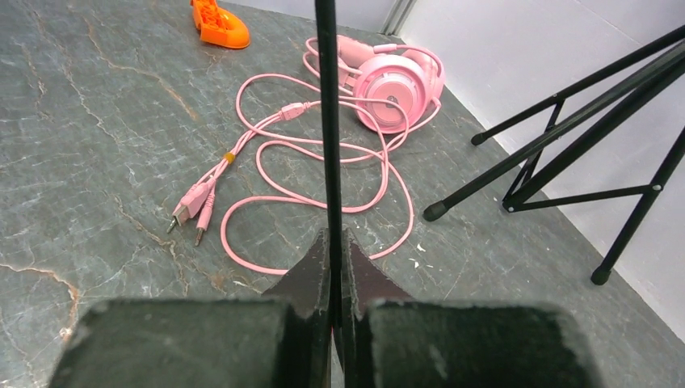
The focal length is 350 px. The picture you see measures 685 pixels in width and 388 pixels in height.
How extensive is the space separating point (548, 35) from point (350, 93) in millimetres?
396

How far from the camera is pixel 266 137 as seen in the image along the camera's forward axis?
394 millimetres

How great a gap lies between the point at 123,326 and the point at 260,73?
48.3 centimetres

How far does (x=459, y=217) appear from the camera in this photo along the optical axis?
1.468ft

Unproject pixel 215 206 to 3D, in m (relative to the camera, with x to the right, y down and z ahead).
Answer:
(-0.110, 0.010, 0.307)

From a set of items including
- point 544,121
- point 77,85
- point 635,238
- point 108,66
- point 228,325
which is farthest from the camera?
point 544,121

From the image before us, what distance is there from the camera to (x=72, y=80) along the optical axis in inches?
13.03

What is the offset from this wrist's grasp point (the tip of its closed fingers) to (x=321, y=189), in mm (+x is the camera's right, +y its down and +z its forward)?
(-19, -23, 227)

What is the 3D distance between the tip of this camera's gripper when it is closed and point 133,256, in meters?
0.181

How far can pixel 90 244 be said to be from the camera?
0.799ft

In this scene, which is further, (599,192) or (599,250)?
(599,250)

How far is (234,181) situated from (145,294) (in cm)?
13.0

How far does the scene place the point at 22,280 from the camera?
8.44 inches

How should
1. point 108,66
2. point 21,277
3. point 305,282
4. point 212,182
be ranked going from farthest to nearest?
point 108,66, point 212,182, point 21,277, point 305,282

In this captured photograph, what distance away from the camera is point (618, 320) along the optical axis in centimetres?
44.9

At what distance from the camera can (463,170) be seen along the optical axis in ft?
1.753

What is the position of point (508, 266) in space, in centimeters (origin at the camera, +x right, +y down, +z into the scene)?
(20.6, 8.7, 42.7)

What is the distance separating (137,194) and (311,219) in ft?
0.497

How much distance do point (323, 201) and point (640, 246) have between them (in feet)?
1.672

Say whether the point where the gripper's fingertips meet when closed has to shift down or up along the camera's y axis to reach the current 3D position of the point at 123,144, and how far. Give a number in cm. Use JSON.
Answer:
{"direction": "up", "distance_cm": 6.2}

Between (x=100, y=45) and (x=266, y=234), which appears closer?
(x=266, y=234)

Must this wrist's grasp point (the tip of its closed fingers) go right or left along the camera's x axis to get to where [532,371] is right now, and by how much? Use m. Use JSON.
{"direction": "right", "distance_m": 0.018}

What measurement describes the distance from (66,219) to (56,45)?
0.219 meters

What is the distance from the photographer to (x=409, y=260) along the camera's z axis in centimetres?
36.3

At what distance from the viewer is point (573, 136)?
0.576m

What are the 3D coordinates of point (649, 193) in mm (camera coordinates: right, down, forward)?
(357, -2, 401)

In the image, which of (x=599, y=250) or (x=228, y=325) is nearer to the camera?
(x=228, y=325)
